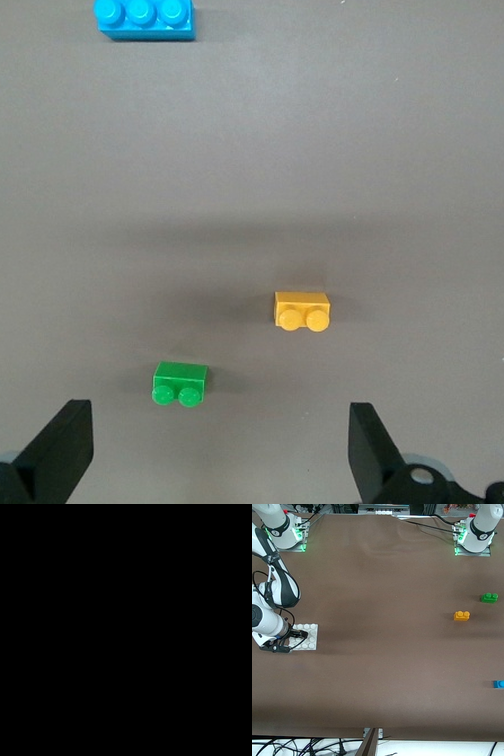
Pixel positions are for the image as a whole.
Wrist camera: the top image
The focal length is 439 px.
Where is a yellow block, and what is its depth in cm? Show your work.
Position in the image: (302, 313)
Edge pixels: (273, 310), (329, 312)
Size in pixels = sqrt((329 - 273)^2 + (312 - 310)^2) = 56 px
Physical size: about 6.4 cm
Depth = focal length * physical size / size in pixels = 439 * 6.4 / 56 = 50.2 cm
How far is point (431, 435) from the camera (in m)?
0.600
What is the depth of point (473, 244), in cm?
53.3
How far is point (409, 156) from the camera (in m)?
0.507
